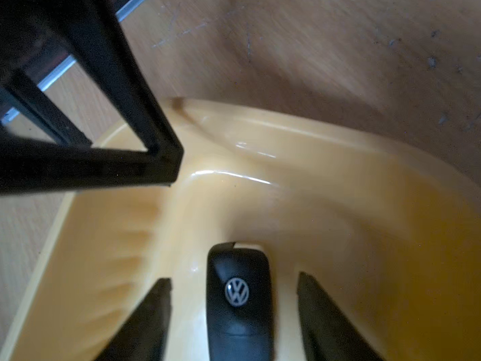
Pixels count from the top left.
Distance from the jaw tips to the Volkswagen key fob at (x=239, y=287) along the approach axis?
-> 0.012 metres
